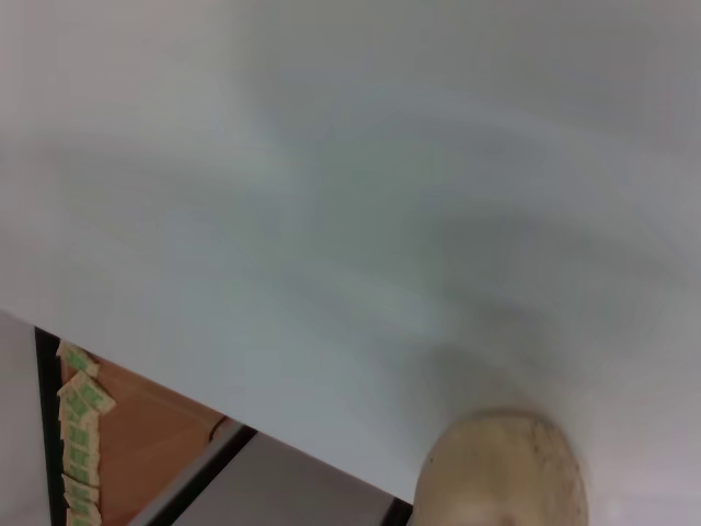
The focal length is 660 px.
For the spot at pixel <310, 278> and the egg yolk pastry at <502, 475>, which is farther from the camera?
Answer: I'd go with the spot at pixel <310, 278>.
